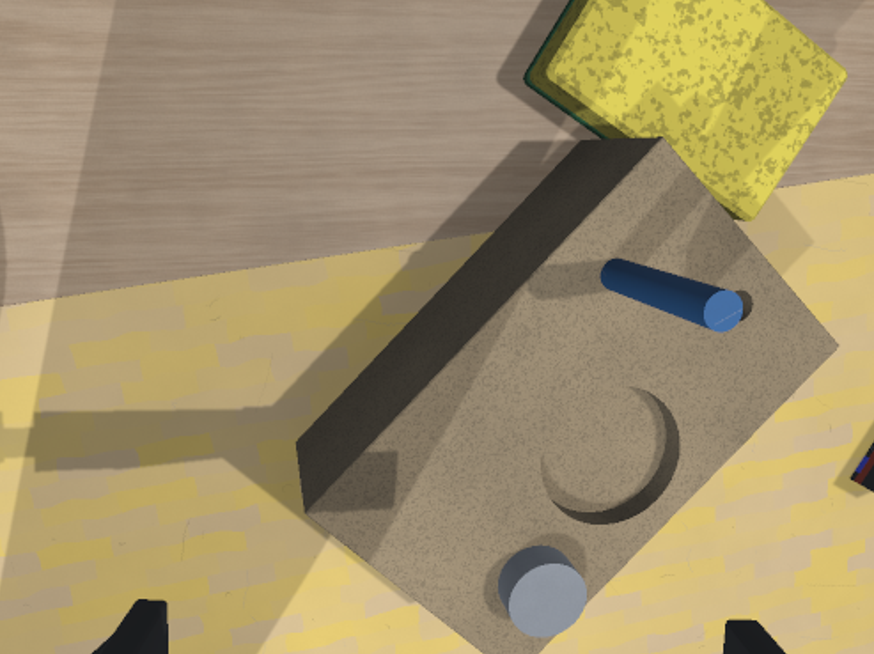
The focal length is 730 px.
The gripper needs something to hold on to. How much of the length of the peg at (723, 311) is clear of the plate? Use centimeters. 5.6
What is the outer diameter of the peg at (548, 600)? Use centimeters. 2.7
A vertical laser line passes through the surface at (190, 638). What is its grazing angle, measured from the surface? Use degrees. 90
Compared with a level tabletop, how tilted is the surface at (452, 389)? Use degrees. 0
